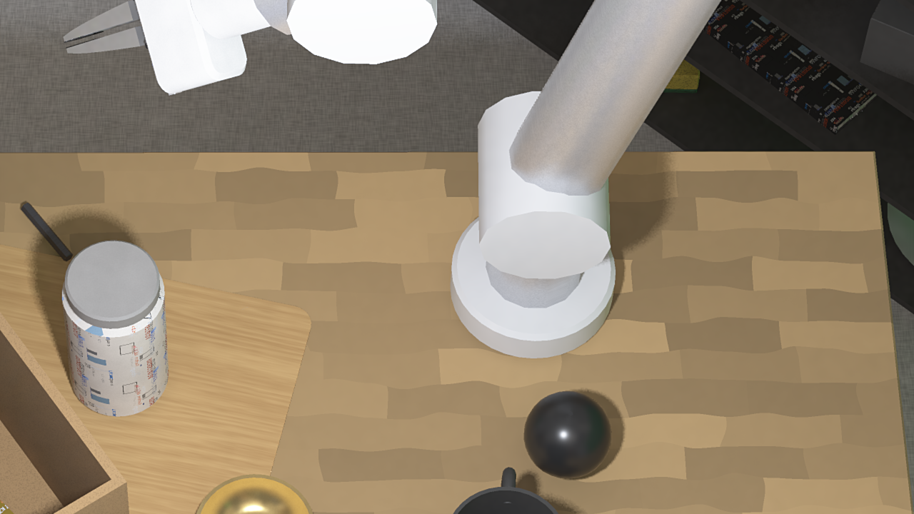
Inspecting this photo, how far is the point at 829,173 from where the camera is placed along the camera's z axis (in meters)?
2.881

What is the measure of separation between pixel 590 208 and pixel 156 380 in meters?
0.361

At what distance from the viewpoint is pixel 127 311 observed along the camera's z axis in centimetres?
261.4

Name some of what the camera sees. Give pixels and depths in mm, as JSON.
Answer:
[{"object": "jar", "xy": [116, 328], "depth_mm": 2624}]

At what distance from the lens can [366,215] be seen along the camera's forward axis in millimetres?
2841

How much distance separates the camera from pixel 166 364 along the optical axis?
2.720 metres

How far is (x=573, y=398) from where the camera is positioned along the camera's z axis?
269.0cm

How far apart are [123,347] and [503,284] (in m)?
0.307

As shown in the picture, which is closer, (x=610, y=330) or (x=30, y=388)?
(x=30, y=388)

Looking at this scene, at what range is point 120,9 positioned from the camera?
246.2 cm

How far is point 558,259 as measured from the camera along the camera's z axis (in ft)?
8.761

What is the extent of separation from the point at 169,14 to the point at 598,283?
1.630 ft

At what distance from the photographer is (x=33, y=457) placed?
269.3 cm

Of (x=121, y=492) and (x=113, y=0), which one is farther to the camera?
(x=113, y=0)

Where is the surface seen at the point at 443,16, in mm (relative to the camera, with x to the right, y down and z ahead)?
(-14, -257, 3819)

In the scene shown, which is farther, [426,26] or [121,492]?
[121,492]

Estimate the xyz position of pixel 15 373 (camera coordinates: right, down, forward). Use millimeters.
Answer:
(-322, 85, 2605)

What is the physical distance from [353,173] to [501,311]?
0.622 ft
